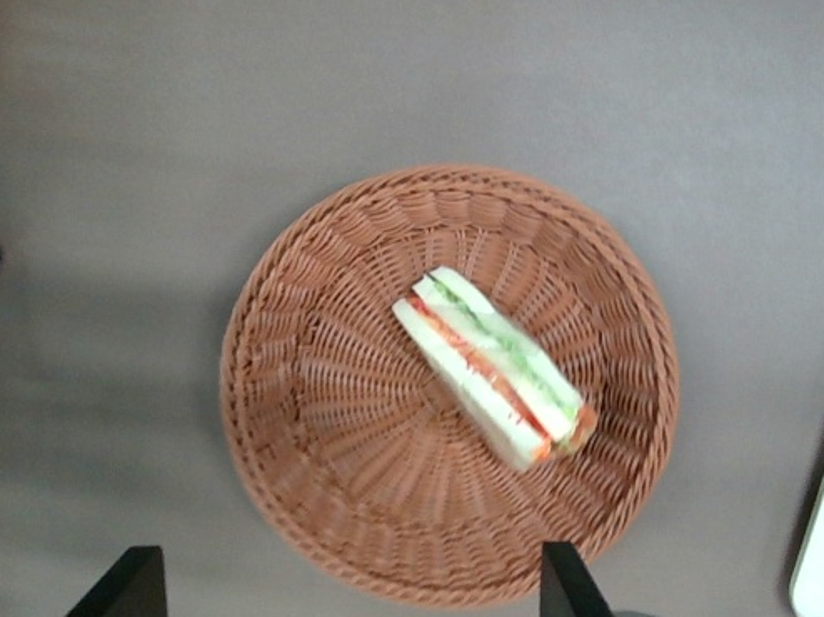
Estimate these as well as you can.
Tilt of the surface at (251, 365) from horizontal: 57°
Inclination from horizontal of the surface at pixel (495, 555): 58°
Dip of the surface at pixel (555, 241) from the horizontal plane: 62°
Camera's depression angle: 81°
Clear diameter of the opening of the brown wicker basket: 27.7 centimeters
